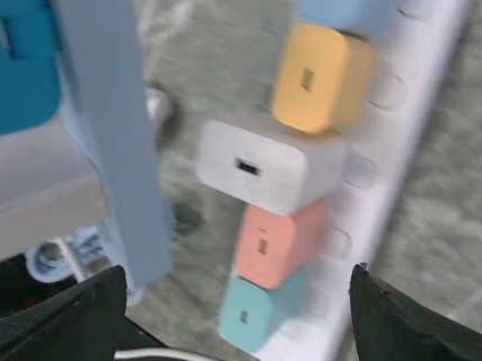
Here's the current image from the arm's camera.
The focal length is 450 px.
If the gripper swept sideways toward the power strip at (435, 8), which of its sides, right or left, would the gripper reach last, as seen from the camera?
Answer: Right
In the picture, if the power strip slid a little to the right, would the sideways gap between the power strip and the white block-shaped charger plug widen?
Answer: Yes
